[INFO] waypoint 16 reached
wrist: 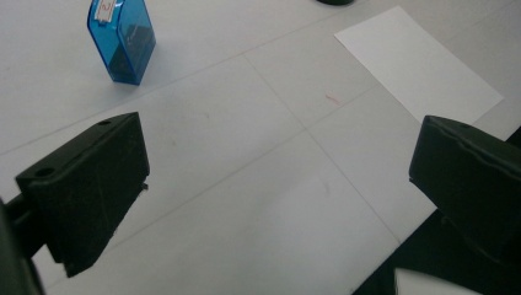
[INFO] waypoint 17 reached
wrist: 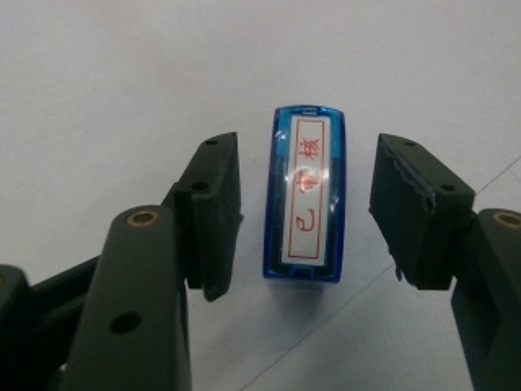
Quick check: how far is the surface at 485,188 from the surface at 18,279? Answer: The direct distance between the surface at 485,188 and the surface at 18,279 works out to 15.4 centimeters.
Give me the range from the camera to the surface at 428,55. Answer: The distance between the lens and the surface at 428,55 is 15.7 centimeters.
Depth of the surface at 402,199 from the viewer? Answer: Along the camera's viewing axis, the surface at 402,199 is 9.0 centimeters out.
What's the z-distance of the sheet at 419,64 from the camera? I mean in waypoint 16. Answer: From where the picture was taken, the sheet at 419,64 is about 26.9 centimeters away.
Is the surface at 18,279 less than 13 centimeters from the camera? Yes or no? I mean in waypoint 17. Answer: yes
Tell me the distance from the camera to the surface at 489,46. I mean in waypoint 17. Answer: Seen from the camera, the surface at 489,46 lies at a depth of 15.6 centimeters.
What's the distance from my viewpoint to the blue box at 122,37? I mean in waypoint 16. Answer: Relative to the camera, the blue box at 122,37 sits at a depth of 17.2 centimeters.
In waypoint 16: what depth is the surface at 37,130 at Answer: The camera depth at the surface at 37,130 is 18.1 centimeters.
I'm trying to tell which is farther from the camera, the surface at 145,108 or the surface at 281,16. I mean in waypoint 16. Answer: Comparing the surface at 281,16 and the surface at 145,108, the more distant object is the surface at 281,16.
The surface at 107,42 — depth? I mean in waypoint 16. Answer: The depth of the surface at 107,42 is 17.3 centimeters.
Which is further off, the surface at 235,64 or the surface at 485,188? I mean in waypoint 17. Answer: In terms of distance to the camera, between the surface at 235,64 and the surface at 485,188 the larger belongs to the surface at 235,64.
